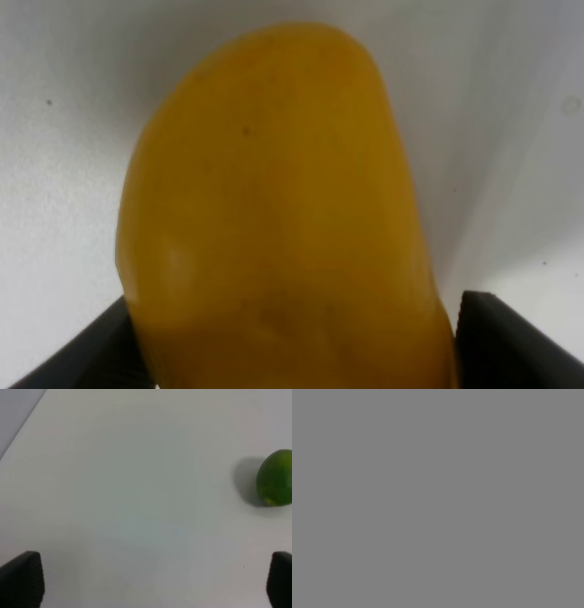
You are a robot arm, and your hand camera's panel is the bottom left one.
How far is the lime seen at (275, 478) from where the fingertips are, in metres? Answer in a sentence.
The gap from the gripper tips to the lime seen at (275, 478) is around 0.244 meters.
